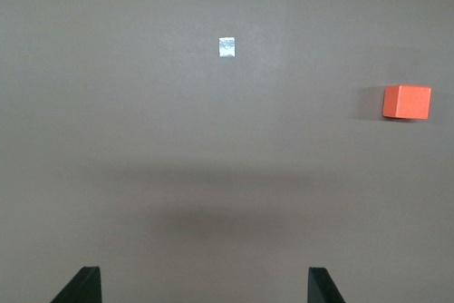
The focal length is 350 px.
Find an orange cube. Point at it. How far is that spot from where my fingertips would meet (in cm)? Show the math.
Where the fingertips would meet: pixel (205, 274), depth ≈ 16.4 cm
Orange cube: pixel (407, 102), depth ≈ 52.1 cm
Ahead = object depth − fingertip depth = 52.1 − 16.4 = 35.7 cm
Right of the fingertips ≈ 27.8 cm
Down from the fingertips ≈ -12.1 cm
Total distance = √(ahead² + right² + down²) = √(35.7² + 27.8² + (-12.1)²) = 46.8 cm
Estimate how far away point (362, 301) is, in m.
0.614
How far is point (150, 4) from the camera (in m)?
0.549
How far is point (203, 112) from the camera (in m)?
0.571
